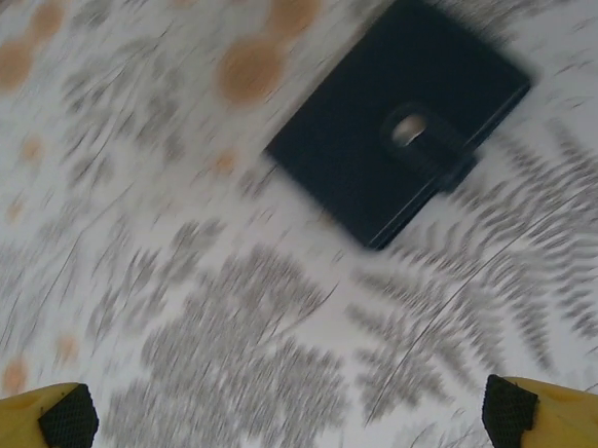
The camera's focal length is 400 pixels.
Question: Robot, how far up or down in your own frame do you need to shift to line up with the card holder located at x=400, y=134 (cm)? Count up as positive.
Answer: +4.2

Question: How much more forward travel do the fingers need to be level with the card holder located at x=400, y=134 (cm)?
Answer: 11.0

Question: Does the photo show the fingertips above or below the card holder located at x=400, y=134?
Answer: below

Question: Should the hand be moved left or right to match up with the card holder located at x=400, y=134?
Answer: right

